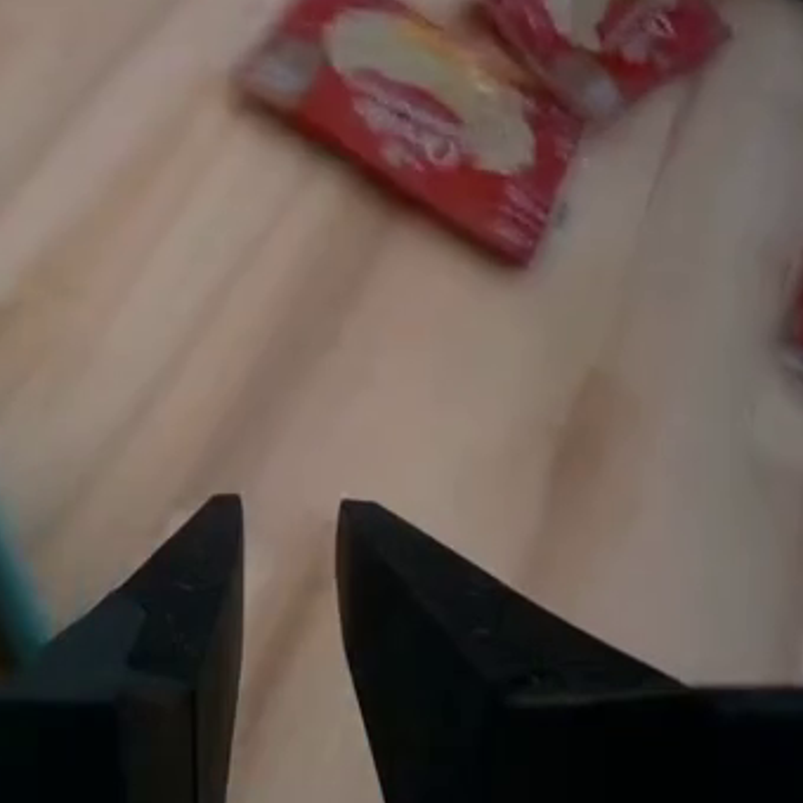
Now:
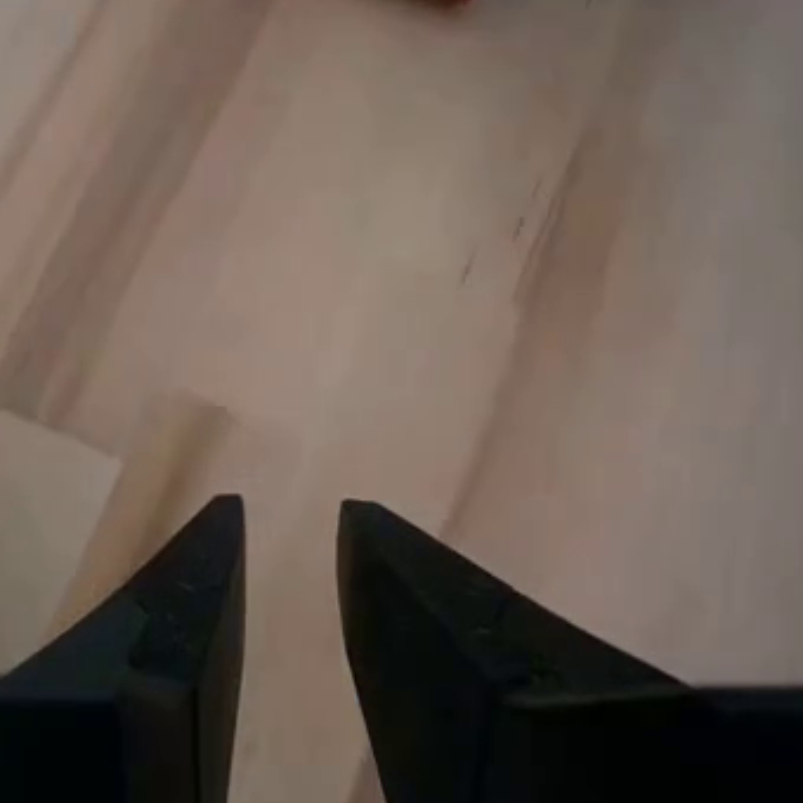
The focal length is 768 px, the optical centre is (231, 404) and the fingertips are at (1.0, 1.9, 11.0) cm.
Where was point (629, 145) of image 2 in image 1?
[618, 383]
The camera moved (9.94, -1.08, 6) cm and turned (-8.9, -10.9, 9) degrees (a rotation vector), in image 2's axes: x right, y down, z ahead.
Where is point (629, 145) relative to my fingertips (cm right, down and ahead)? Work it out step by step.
In image 1: (618, 383)
Lens distortion: small
With the camera's turn undone = (618, 383) rotated by (8.9, 10.9, -9) degrees = (816, 169)
Disparity in x = 816 - 629 = 187 px
Pixels from centre = 816 - 231 = 585 px
Depth = (focal length × move right - pixels from centre × move ahead) / disparity = (768 × 9.94 - 585 × 6) / 187 = (7633.92 - 3510) / 187 = 4123.92 / 187 = 22.1 cm
Right of the camera = (x - centre x) × depth / focal length = (629 - 231) × 22.1 / 768 = 11.5 cm
Down from the camera = (y - centre y) × depth / focal length = (145 - 404) × 22.1 / 768 = -7.5 cm
Offset = (right, down, depth) - fingertips = (11.5, -7.5, 22.1) - (1.0, 1.9, 11.0) = (10.5, -9.4, 11.1) cm
Would closing now pinch that exact spot? no
